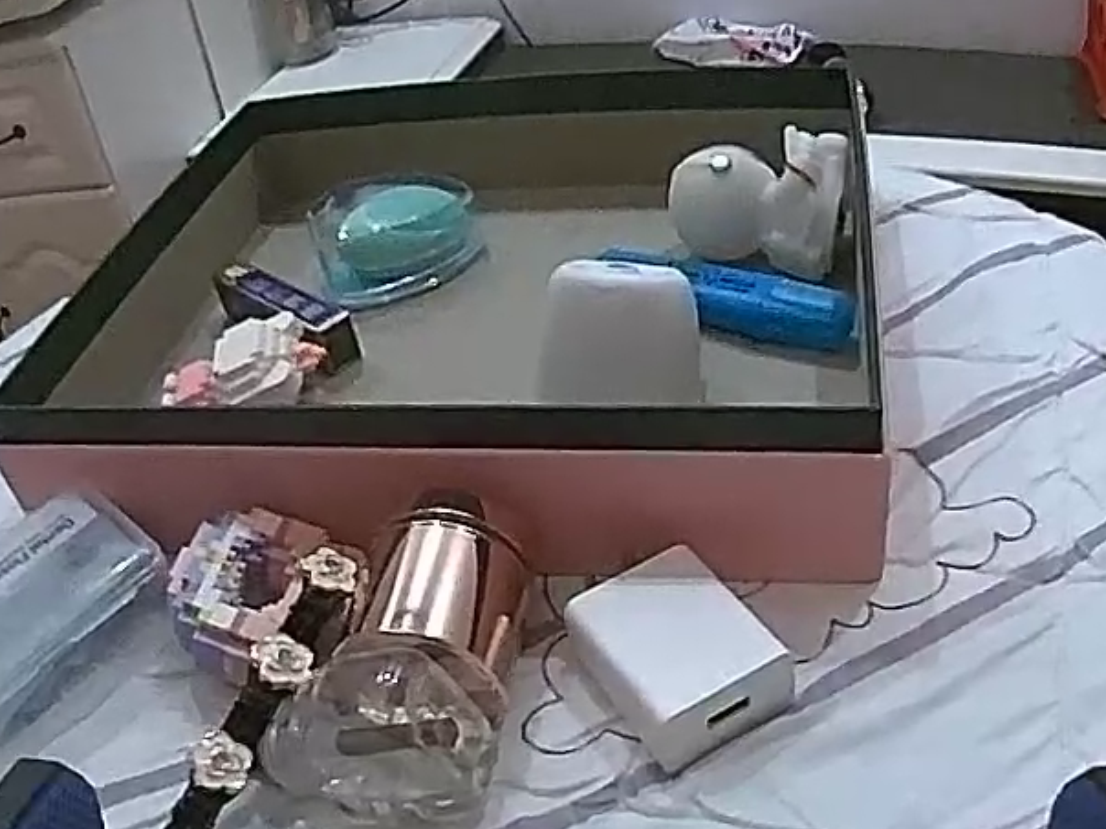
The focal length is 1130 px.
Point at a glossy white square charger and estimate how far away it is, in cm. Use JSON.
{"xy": [682, 659], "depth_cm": 27.3}
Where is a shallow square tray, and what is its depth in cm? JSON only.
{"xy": [440, 476], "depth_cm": 30.8}
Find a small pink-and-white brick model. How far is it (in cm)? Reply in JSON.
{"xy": [248, 361], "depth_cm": 37.6}
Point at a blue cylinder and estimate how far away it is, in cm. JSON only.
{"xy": [764, 306], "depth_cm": 38.6}
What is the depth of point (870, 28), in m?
1.383
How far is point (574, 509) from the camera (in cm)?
30.7
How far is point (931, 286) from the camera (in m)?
0.407
